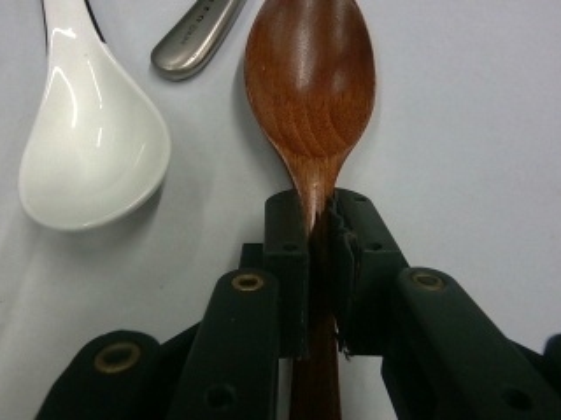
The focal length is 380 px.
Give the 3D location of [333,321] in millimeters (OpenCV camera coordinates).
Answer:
(12, 25, 85)

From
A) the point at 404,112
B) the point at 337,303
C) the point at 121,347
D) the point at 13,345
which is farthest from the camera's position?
the point at 404,112

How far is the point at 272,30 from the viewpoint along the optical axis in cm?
10.8

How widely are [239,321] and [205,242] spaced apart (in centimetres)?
5.7

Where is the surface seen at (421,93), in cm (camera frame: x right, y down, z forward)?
(4.9, -4.1, 13.3)

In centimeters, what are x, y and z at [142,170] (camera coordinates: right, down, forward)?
(-3.9, -1.1, 10.9)

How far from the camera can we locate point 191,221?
11.7cm

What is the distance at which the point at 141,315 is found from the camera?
0.352ft

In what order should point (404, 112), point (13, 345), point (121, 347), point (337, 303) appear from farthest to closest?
point (404, 112), point (13, 345), point (337, 303), point (121, 347)

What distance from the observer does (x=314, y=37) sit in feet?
0.35

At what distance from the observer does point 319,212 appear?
0.308 feet

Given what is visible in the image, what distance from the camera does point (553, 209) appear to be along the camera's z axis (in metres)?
0.12

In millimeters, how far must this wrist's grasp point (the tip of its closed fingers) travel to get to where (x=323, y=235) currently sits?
21

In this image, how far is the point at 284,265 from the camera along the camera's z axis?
0.245 ft

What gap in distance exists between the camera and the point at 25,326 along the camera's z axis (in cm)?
10.6

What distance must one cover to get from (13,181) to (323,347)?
0.355 feet

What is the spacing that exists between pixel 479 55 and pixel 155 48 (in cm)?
11.7

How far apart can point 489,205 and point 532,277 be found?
24mm

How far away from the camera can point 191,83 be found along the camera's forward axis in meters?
0.13

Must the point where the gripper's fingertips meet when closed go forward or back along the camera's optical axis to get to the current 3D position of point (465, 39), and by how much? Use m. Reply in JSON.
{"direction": "forward", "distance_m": 0.027}

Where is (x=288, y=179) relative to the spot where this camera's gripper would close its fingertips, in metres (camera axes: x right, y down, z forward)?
(-0.007, -0.018, 0.008)

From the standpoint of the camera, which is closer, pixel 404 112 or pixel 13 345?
pixel 13 345

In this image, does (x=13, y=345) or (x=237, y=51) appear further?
(x=237, y=51)

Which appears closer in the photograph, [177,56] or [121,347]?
[121,347]

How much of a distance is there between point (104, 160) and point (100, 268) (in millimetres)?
32

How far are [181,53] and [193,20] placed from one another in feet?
0.05

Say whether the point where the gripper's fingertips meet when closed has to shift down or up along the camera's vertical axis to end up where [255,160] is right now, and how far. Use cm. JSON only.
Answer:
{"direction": "up", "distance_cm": 2.4}
